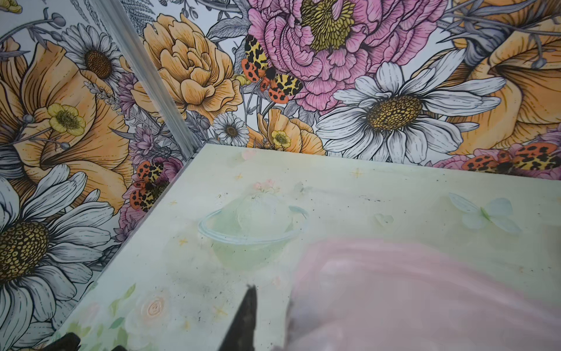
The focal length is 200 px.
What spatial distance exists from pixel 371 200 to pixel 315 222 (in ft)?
0.459

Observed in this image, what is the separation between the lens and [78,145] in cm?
44.4

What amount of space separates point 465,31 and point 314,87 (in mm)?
254

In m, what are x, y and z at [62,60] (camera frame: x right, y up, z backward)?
(-0.435, 0.243, -0.404)

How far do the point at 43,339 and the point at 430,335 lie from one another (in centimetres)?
75.6

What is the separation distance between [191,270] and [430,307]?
0.449 metres

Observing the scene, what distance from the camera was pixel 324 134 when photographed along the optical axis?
0.536 metres

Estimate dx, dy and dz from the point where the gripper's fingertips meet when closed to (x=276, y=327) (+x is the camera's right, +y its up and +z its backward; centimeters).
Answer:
(0.4, -17.6, -24.3)

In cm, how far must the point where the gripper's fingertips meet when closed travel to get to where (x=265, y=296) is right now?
31.2

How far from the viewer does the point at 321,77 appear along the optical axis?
1.419ft

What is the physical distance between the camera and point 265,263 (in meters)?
0.409

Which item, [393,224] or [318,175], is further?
[318,175]

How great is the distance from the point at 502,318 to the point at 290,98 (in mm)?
531

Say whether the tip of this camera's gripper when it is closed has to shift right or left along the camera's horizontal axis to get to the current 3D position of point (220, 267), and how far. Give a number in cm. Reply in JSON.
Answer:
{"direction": "left", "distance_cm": 11.6}

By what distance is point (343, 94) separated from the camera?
0.443 metres

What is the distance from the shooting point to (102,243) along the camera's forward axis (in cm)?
51.3

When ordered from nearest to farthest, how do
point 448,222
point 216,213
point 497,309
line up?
point 497,309 → point 448,222 → point 216,213

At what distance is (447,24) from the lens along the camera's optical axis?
1.036 feet

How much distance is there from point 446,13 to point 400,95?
12.6 cm

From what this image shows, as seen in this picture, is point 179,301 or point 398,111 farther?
point 398,111

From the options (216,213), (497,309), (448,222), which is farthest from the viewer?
(216,213)

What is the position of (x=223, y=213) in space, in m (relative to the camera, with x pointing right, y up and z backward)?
(-0.132, -0.067, -0.509)

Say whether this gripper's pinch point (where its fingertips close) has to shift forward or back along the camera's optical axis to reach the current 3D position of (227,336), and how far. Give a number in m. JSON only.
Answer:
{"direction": "back", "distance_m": 0.029}

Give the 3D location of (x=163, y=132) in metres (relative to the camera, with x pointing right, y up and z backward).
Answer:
(-0.363, 0.163, -0.640)

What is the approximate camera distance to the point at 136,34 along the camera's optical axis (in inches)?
19.65

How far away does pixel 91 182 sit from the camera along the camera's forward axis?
476 millimetres

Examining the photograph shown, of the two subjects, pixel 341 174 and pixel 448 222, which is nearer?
pixel 448 222
